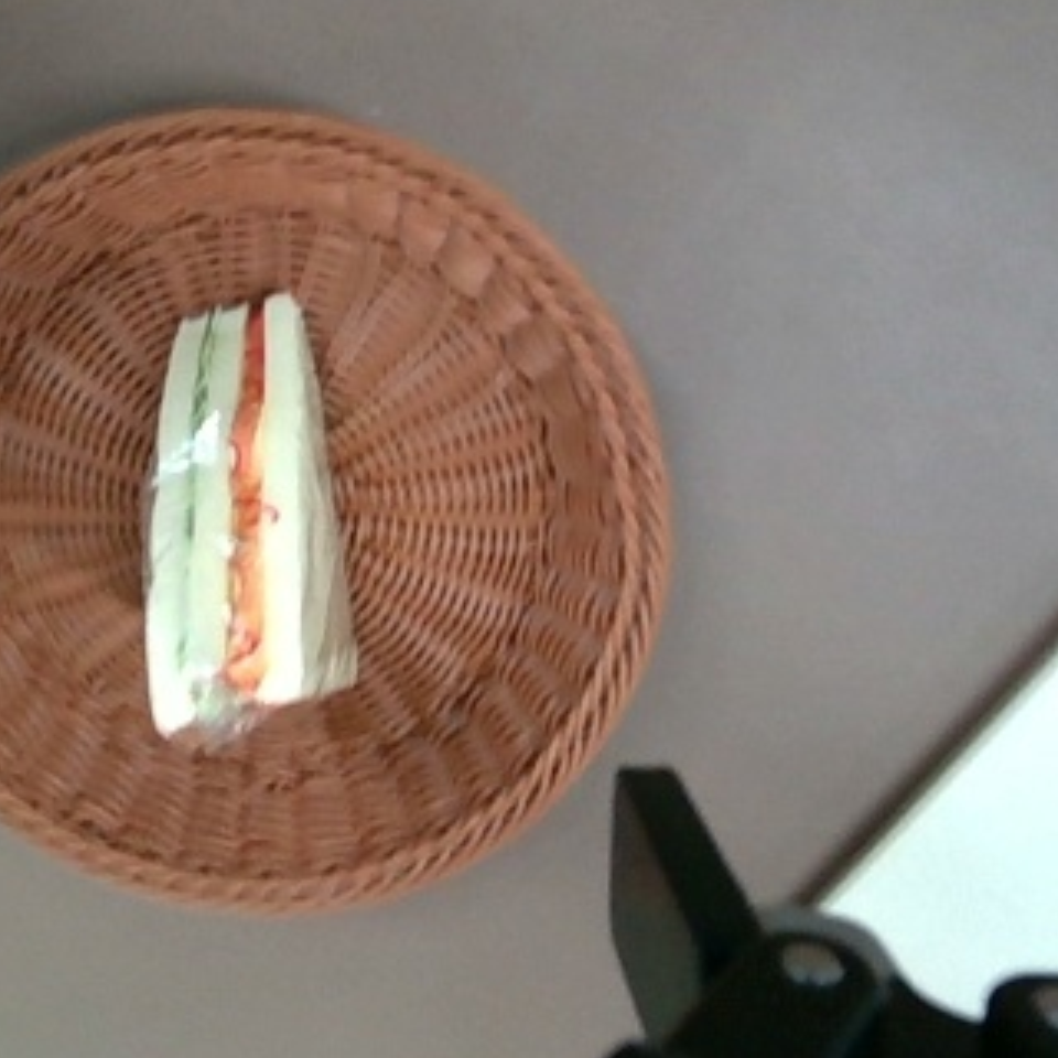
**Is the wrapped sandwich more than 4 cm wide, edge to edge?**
yes

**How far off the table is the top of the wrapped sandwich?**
It reaches 12.9 cm.

